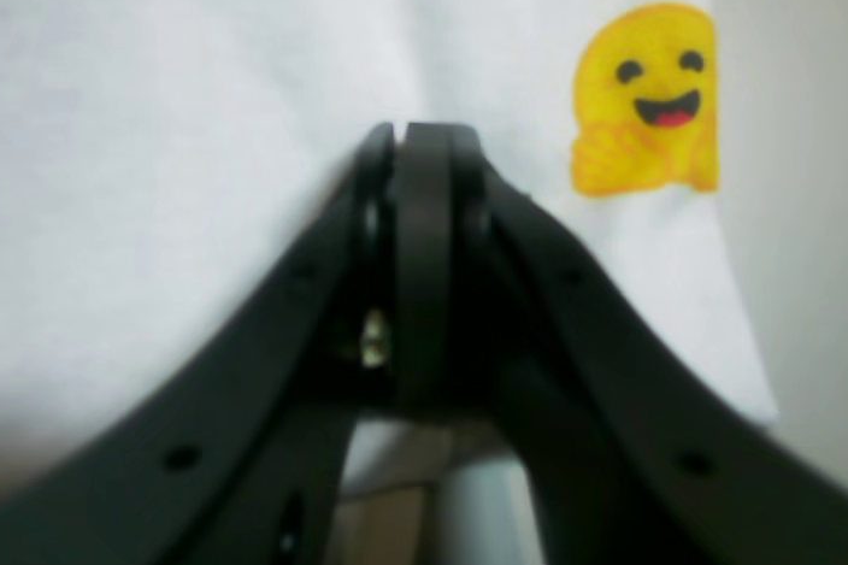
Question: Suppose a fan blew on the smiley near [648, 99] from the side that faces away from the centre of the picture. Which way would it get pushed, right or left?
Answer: Left.

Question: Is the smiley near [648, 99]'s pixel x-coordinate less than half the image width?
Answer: No.

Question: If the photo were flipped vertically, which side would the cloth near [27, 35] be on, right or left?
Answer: Left.

